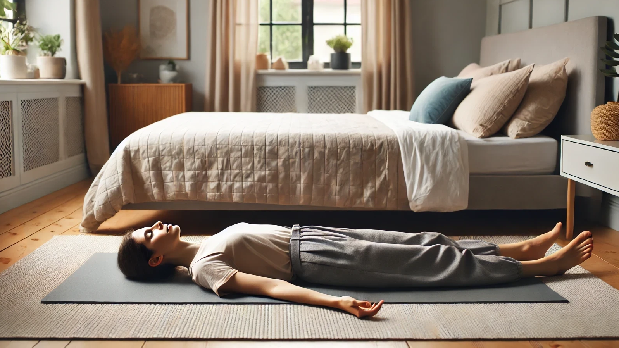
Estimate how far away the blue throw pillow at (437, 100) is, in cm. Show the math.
Endpoints: (409, 119), (472, 78)
Real span ≈ 45.6 cm
Apparent span = √((472 − 409)² + (119 − 78)²) = 75 px
Focal length ≈ 530 px
Distance = focal length × real span / apparent span = 530 × 45.6 / 75 = 322.2 cm
